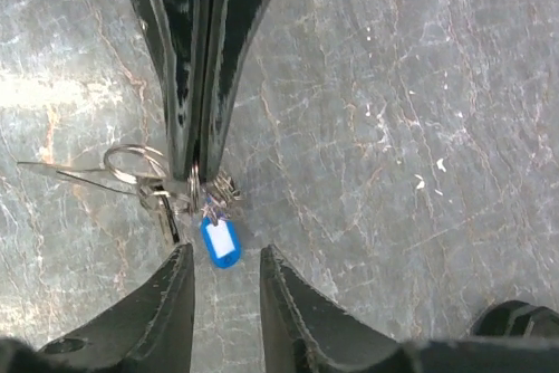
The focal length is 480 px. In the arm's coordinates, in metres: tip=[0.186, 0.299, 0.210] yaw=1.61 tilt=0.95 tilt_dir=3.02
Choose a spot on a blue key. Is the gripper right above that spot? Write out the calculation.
Blue key: pixel (219, 236)
Where the gripper would land: (166, 235)
Gap right in the image: about 0.036 m
Gap up in the image: about 0.000 m
Image right, in the arm's axes = (cos(yaw), sin(yaw)) = (cos(1.61), sin(1.61)) = (-0.039, 0.999)
Image up, in the arm's axes = (-sin(yaw), cos(yaw)) = (-0.999, -0.039)
Move = gap right * image right + gap up * image up = 0.036 * (-0.039, 0.999) + 0.000 * (-0.999, -0.039) = (-0.001, 0.036) m
Target = tip + move = (0.186, 0.299) + (-0.001, 0.036) = (0.185, 0.335) m
Distance to move = sqrt((-0.001)^2 + 0.036^2) = 0.036 m
Lined up (within 0.02 m)? 0.036 >= 0.02, so no
